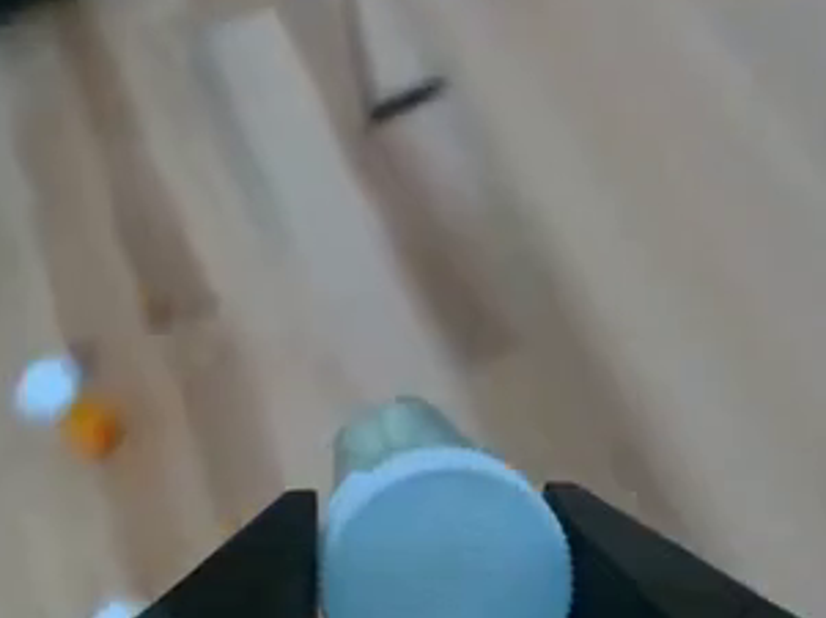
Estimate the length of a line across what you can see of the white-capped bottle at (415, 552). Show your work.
True span ≈ 2.5 cm
Edges: (319, 552), (569, 552)
Apparent span = 569 - 319 = 250 px
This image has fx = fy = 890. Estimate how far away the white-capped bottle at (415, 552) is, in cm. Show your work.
Depth = focal length * true span / apparent span = 890 * 2.5 / 250 = 8.9 cm
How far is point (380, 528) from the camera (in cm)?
9.2
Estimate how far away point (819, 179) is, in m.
0.353
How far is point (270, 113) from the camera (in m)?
0.503
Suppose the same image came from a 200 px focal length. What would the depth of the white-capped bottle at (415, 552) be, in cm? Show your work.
Depth = focal length * true span / apparent span = 200 * 2.5 / 250 = 2.0 cm
